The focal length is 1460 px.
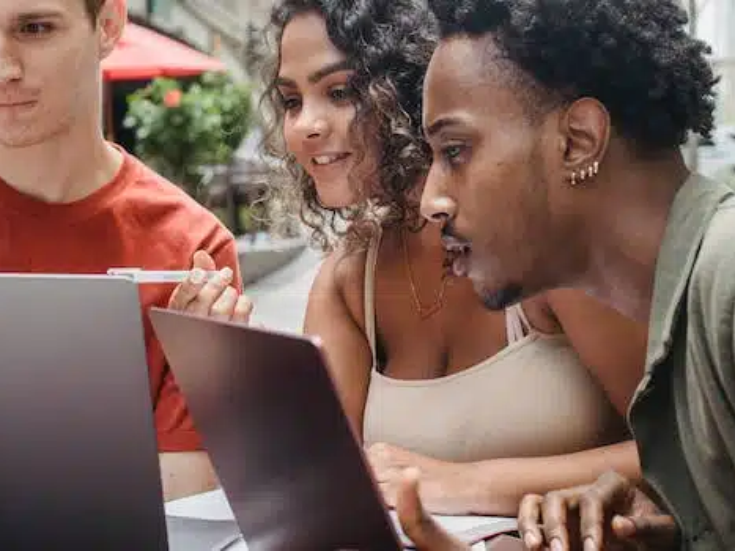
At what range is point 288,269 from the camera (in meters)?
8.28

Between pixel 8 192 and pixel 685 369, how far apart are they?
1.02m

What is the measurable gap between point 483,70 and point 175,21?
56.8 ft

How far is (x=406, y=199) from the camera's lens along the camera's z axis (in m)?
2.04

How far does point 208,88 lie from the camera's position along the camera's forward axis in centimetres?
1459

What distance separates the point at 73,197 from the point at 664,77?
2.90 ft

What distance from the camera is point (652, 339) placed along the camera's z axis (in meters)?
1.32

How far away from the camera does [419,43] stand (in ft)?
6.71

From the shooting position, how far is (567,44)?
1.39 m

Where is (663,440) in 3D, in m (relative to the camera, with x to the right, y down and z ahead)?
(0.28, 0.15, 1.36)

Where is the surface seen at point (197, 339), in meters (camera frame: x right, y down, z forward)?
(-0.13, 0.05, 1.11)

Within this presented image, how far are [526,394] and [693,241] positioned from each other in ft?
2.24

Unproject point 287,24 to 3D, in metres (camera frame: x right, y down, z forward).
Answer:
(-0.11, -0.36, 2.08)

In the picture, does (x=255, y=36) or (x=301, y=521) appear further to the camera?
(x=255, y=36)

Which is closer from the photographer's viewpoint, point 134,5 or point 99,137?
point 99,137

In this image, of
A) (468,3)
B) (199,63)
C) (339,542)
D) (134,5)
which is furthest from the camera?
(134,5)

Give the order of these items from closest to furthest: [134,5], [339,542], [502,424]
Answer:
[339,542] → [502,424] → [134,5]

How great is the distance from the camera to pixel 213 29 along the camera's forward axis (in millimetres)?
20920

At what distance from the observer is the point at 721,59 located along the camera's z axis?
5.59 ft

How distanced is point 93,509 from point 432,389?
2.87 ft

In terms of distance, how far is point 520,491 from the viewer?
5.74ft

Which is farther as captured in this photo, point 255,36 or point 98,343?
point 255,36

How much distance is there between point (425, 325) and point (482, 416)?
176mm
